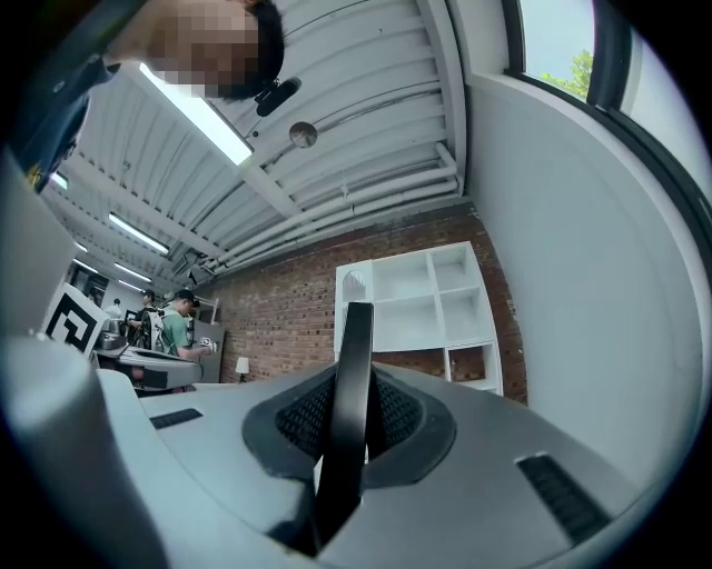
Prompt: Which one is more in the foreground, the spot at [374, 267] or the white cubby shelf at [428, 299]?
[A] the spot at [374, 267]
[B] the white cubby shelf at [428, 299]
Response: B

Prompt: Distance of the spot at [310, 152] from the lens?
[A] 1.34 m
[B] 2.58 m
[C] 4.97 m
[D] 9.57 m
Response: A

Prompt: Which one is less deep in the scene, the spot at [461, 337] or the spot at [275, 221]?
[A] the spot at [275, 221]
[B] the spot at [461, 337]
Response: B

Prompt: The spot at [406, 270] is how far from the camera?
[A] 0.96 m
[B] 1.35 m
[C] 2.70 m
[D] 1.91 m
Response: B

Prompt: the spot at [326, 340] further than 0.8 m from cam
[A] No
[B] Yes
Response: B

